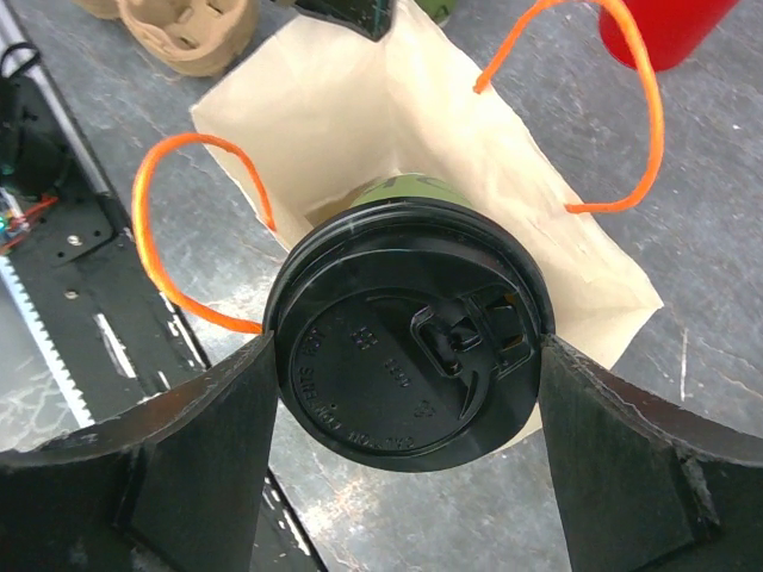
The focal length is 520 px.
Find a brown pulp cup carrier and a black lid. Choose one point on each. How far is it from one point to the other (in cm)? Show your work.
Brown pulp cup carrier: at (194, 32), depth ~ 50.6 cm
Black lid: at (408, 306), depth ~ 13.9 cm
Difference across the image ~ 33.6 cm
Depth difference = 50.6 - 13.9 = 36.7 cm
Total distance = sqrt(difference across the image**2 + depth difference**2) = sqrt(33.6**2 + 36.7**2) = 49.8 cm
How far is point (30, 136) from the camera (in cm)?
45.7
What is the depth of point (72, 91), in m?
0.530
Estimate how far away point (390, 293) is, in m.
0.137
